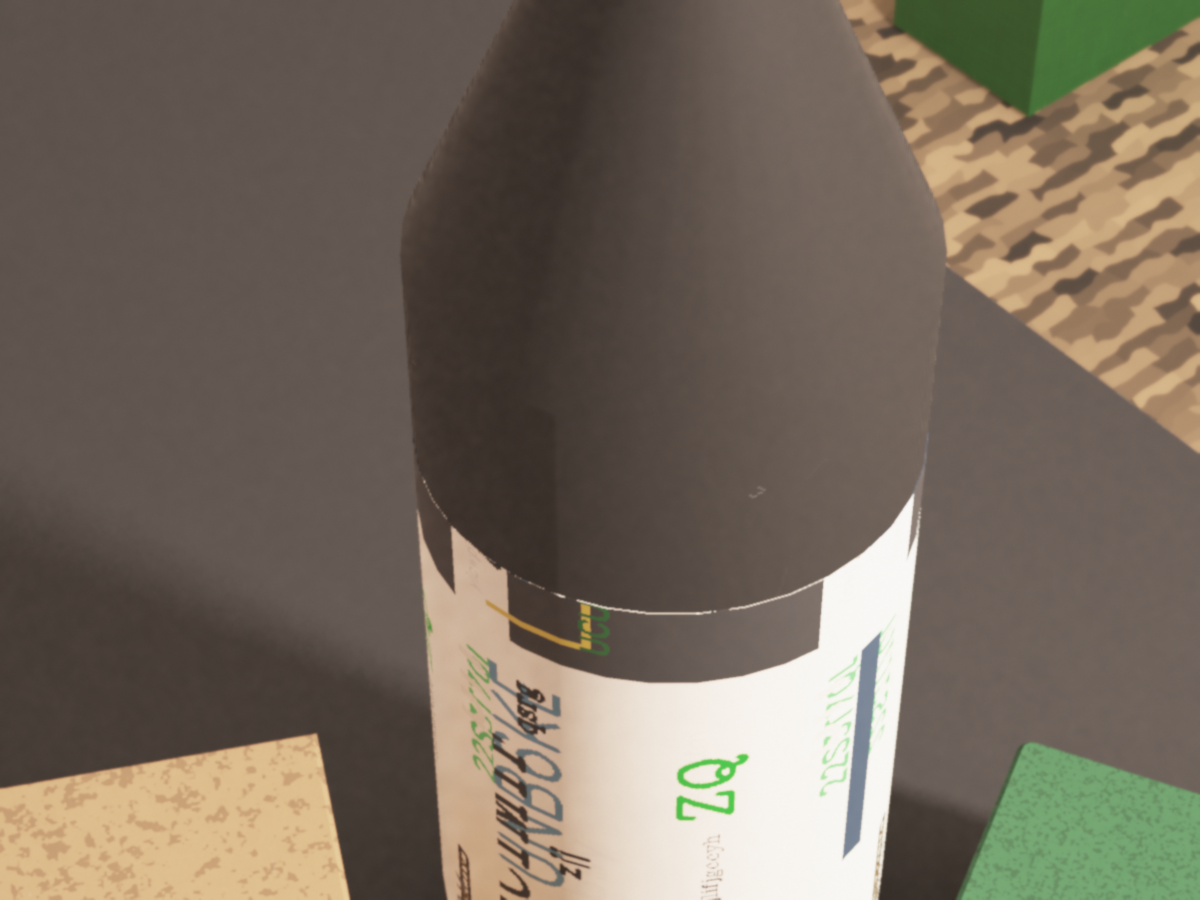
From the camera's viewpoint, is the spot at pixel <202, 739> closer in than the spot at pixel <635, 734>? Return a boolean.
False
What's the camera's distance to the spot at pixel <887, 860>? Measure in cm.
~57 cm
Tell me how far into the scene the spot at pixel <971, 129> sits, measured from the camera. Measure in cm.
~184 cm
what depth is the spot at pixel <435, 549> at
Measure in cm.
~43 cm
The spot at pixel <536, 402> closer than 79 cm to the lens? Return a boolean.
True
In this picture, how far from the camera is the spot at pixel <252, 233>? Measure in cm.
~69 cm
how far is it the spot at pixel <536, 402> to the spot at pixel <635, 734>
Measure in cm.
~7 cm
